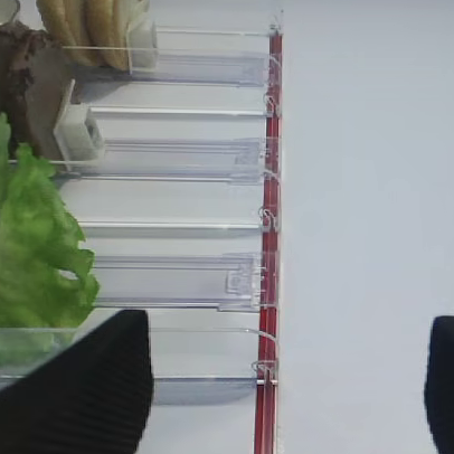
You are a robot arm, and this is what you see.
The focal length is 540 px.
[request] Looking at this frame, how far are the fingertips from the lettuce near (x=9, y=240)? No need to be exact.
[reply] 20 centimetres
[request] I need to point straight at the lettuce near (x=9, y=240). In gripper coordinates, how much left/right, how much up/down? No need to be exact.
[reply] left 14 centimetres, down 3 centimetres
